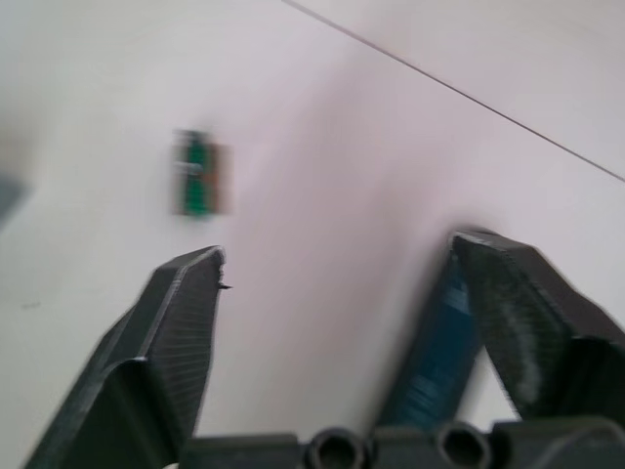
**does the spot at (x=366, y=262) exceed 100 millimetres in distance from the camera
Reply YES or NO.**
YES

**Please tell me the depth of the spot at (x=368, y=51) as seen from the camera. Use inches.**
about 8.2 inches

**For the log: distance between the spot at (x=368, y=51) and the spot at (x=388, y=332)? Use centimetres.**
about 15.1 centimetres

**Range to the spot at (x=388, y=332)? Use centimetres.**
about 18.3 centimetres

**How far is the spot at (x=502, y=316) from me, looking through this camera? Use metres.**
about 0.077 metres

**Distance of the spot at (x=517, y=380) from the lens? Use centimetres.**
about 7.2 centimetres

